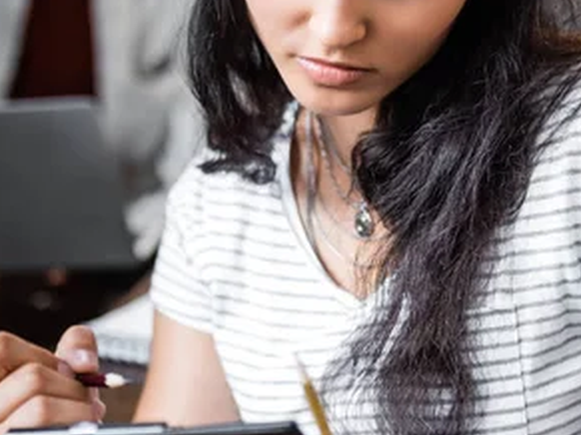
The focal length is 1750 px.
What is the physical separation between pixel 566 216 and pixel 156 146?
46.2 inches

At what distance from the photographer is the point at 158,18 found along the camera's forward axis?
2090mm

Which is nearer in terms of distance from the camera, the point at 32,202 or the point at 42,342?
the point at 42,342

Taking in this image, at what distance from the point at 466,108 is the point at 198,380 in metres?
0.26

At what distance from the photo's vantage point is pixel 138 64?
2109 millimetres

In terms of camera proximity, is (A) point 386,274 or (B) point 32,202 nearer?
(A) point 386,274

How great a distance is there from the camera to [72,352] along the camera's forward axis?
38.4 inches

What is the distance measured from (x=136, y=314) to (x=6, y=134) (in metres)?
0.48

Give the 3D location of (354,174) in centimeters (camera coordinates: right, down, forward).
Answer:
(4, -3, 107)

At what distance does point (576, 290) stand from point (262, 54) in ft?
0.90

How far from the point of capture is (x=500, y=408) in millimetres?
1001

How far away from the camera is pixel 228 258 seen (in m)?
1.10

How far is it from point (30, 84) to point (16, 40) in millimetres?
57

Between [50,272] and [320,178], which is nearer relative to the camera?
[320,178]

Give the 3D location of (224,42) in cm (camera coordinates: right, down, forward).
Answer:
(-4, -11, 112)

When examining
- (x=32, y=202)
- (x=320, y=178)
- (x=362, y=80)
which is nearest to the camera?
(x=362, y=80)

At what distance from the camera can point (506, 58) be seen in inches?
39.1

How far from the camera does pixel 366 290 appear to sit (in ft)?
3.40

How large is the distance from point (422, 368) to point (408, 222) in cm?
9

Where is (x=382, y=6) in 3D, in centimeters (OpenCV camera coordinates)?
(5, -11, 91)

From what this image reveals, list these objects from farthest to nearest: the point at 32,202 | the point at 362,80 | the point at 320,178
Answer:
the point at 32,202 → the point at 320,178 → the point at 362,80

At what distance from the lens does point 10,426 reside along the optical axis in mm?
943

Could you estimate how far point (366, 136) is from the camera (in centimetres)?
105
